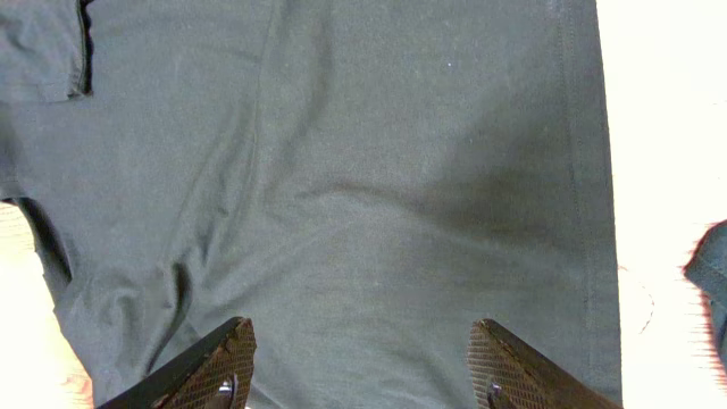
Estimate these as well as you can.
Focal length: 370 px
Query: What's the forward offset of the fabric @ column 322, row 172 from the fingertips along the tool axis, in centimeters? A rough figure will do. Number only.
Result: 20
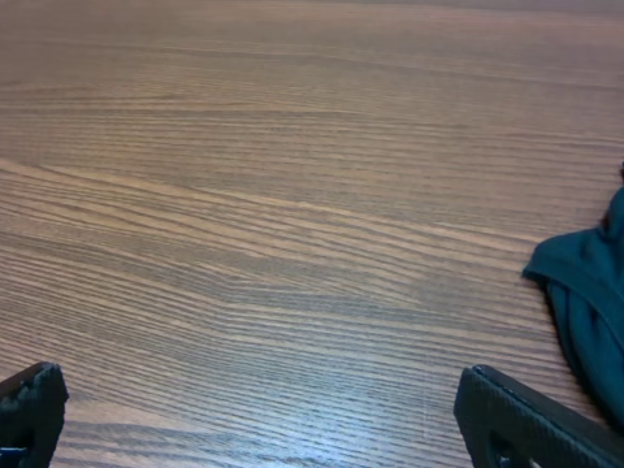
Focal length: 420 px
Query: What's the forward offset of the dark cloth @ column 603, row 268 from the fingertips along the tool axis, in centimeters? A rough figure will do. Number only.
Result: 13
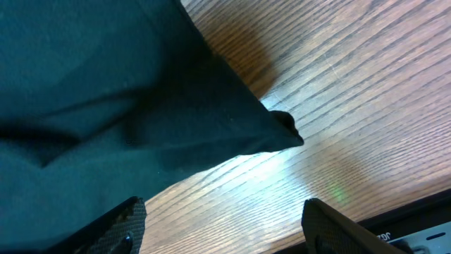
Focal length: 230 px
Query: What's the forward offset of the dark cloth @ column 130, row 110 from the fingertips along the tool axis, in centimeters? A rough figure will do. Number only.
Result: 8
